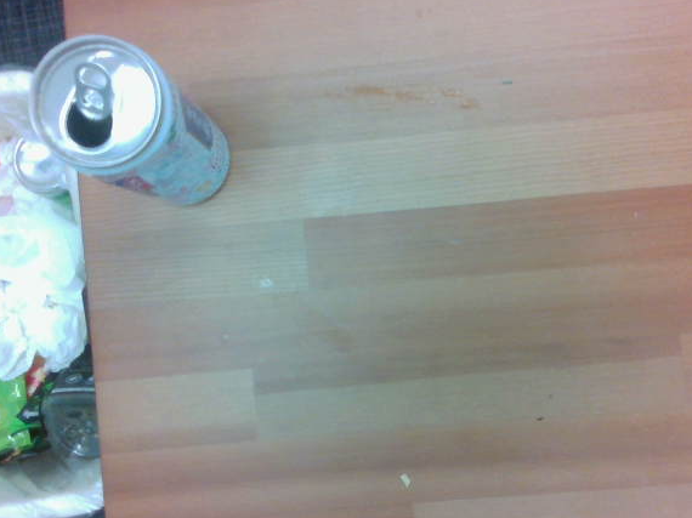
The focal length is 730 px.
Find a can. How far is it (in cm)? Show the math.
Pixel: (124, 118)
Edges: (81, 173), (172, 82)
Size in pixels = sqrt((172 - 81)^2 + (173 - 82)^2) = 129 px
True size: about 5.3 cm
Distance = focal length * true size / size in pixels = 730 * 5.3 / 129 = 30.0 cm
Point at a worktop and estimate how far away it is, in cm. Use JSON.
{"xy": [454, 328], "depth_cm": 43.7}
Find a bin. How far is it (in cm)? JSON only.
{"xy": [30, 516], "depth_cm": 50.1}
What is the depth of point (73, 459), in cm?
58.3
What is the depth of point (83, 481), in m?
0.531
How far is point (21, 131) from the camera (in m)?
0.548
